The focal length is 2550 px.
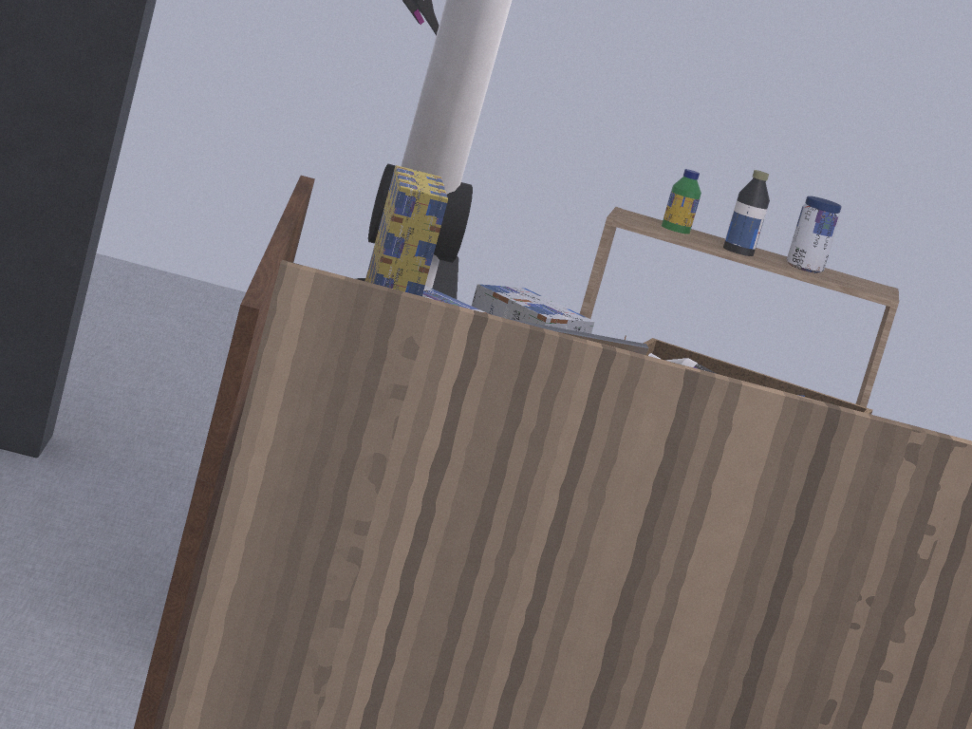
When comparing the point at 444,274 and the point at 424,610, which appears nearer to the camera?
the point at 424,610

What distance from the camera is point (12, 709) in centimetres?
408.7

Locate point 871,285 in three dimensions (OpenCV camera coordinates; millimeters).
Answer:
(748, -154, 4940)

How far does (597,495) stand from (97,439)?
335.7cm

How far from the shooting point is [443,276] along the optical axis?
4.683m

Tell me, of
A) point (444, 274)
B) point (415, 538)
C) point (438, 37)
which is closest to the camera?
point (415, 538)

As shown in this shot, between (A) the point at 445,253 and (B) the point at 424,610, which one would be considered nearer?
(B) the point at 424,610

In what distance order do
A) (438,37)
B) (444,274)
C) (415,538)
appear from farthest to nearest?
(444,274), (438,37), (415,538)

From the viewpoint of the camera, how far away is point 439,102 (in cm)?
325.6

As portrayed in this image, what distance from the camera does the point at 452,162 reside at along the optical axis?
10.767 feet

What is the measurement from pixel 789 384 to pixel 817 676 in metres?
0.829

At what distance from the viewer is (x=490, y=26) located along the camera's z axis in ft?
10.590

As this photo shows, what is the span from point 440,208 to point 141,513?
7.835 feet

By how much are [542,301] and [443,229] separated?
0.159 meters

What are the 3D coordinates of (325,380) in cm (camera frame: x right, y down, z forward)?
(-15.3, 1.5, 242.2)

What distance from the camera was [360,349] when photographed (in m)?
2.416

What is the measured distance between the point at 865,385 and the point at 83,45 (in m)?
1.731

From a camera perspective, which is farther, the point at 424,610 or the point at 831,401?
the point at 831,401

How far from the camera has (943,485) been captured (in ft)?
8.025

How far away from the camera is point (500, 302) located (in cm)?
327.4

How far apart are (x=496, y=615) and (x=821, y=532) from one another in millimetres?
324

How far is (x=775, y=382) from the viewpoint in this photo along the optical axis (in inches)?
128.78

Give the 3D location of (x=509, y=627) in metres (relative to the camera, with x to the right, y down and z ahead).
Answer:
(0.023, 0.256, 2.477)
